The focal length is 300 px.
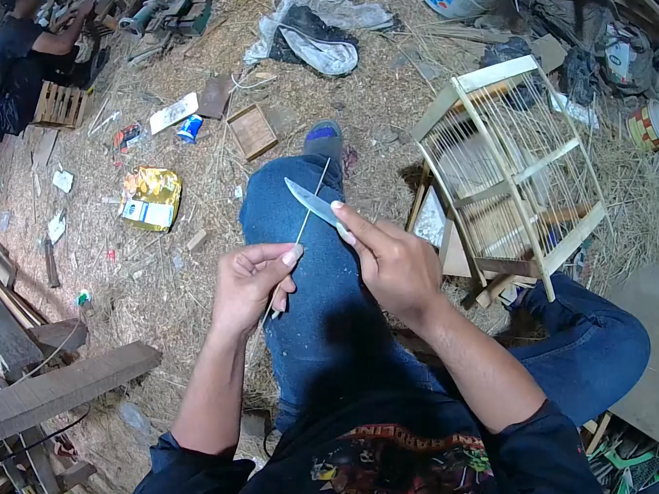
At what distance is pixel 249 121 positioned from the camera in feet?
2.841

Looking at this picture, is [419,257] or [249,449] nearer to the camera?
[419,257]

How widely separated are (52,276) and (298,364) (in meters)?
1.406

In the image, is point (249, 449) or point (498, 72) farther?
point (249, 449)

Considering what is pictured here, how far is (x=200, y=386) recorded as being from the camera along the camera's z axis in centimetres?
31.6

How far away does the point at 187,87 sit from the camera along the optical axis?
0.888 m

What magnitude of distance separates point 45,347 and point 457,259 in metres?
1.319

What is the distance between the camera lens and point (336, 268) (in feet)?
1.233

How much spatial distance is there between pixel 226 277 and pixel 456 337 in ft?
0.865

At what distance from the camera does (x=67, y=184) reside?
1002 mm

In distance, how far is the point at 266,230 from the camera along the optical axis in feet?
1.160

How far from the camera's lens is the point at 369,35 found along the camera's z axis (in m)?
0.776

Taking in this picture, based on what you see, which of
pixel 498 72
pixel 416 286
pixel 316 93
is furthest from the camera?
pixel 316 93

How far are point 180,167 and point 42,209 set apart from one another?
100.9 cm

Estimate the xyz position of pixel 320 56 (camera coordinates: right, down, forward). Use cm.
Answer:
(-1.7, -58.6, 79.3)

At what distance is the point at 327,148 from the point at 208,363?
2.188 feet

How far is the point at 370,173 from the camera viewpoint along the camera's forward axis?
2.769ft

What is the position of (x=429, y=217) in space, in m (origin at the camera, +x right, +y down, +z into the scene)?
(0.215, -0.063, 0.620)

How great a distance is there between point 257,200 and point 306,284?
0.118 meters

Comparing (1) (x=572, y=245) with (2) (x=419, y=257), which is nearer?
(2) (x=419, y=257)

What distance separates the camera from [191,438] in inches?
11.89

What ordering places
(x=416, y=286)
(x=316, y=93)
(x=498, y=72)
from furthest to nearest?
(x=316, y=93) → (x=498, y=72) → (x=416, y=286)

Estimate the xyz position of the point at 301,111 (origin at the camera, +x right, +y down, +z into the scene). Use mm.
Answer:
(-81, -416, 856)
